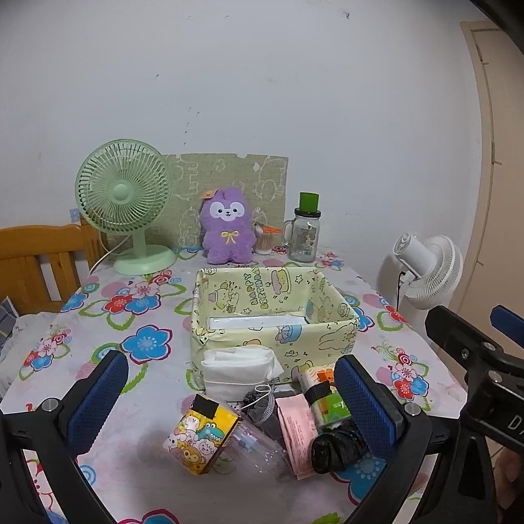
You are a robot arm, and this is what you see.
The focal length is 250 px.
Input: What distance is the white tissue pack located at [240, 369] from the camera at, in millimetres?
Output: 229 millimetres
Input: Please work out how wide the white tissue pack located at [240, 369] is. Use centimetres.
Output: 8.1 centimetres
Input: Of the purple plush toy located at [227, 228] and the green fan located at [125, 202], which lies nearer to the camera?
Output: The green fan
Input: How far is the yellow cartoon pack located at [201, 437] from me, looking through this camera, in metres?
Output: 0.197 metres
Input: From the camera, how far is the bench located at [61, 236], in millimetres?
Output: 648 millimetres
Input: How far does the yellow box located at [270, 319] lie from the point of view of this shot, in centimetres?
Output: 40.9 centimetres
